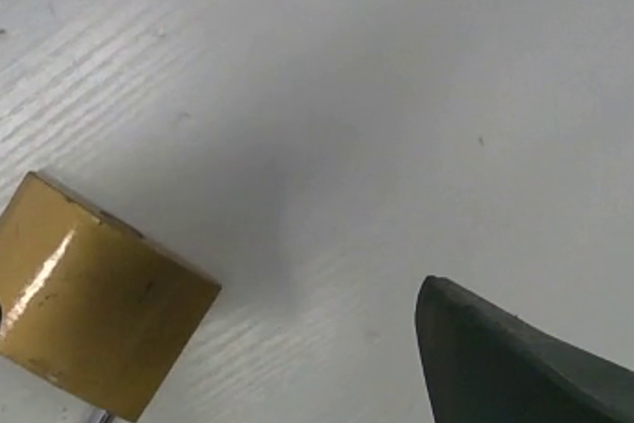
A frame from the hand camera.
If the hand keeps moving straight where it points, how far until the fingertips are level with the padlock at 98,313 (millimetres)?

26 mm

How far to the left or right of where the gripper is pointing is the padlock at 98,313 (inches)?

Left: 1.3 in

